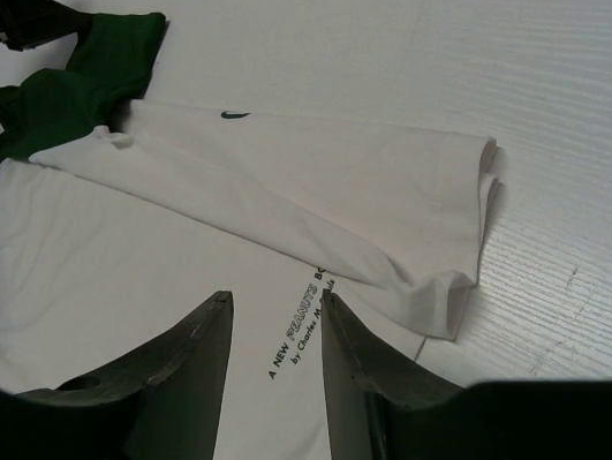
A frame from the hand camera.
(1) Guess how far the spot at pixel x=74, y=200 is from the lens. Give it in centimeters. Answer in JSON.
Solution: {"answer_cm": 47.3}
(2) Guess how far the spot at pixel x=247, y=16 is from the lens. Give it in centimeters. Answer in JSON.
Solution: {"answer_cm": 40.5}
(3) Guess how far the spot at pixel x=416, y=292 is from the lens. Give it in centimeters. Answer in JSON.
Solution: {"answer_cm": 21.4}
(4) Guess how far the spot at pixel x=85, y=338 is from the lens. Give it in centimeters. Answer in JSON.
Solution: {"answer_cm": 39.5}
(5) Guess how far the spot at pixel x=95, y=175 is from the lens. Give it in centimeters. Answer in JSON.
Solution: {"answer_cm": 46.0}
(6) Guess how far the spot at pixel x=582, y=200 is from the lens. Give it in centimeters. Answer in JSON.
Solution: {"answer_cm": 21.7}
